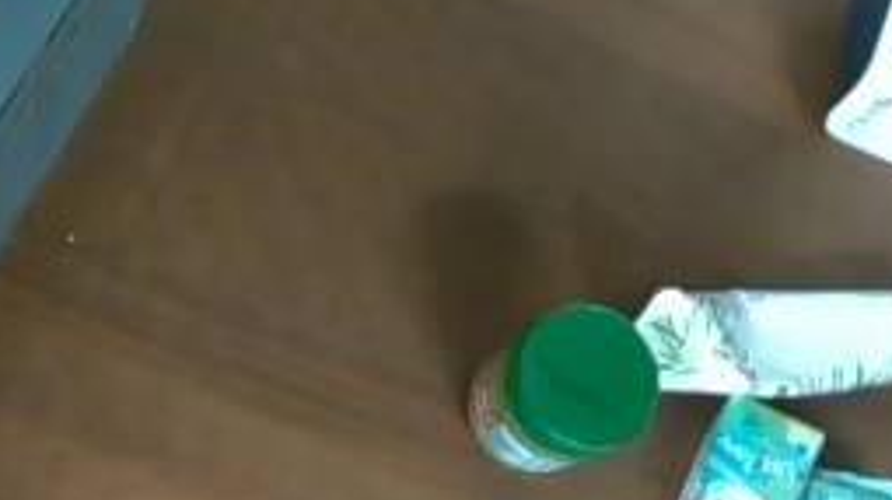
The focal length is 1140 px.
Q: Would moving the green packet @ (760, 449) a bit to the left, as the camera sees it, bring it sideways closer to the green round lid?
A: Yes
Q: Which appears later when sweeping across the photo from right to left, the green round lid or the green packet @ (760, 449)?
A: The green round lid
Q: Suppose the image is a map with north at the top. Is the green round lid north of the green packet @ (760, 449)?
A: Yes
